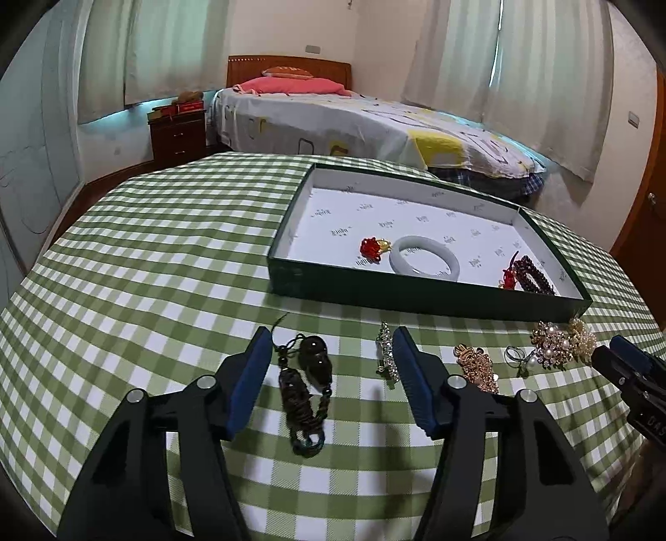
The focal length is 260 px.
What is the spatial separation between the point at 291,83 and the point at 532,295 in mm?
2165

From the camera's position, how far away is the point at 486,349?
165 mm

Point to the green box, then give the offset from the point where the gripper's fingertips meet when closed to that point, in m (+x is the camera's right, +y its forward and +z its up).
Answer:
(416, 291), offset (0.058, 0.042, 0.018)

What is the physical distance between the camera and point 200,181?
1.125 feet

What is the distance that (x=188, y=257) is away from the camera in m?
0.208

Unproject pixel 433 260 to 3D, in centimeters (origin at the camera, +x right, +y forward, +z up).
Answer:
(9.9, 24.1, 0.8)

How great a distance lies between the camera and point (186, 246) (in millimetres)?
219

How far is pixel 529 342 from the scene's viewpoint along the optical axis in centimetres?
17.0

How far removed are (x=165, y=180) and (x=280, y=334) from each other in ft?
1.186

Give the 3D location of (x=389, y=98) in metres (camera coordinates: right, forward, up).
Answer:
(0.546, 2.052, 1.645)

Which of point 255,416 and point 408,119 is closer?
point 255,416

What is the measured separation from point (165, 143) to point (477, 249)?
208.3cm

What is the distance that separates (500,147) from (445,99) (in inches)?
33.18

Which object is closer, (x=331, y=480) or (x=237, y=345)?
(x=331, y=480)

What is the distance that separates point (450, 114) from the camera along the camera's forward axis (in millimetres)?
1557

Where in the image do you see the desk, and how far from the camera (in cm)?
(146,258), 20.1 cm

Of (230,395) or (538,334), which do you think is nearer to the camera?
(230,395)

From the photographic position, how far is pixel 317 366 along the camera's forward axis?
0.138 meters

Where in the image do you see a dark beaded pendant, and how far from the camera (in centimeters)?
(306, 391), 12.9 centimeters

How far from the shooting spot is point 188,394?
6.2 cm
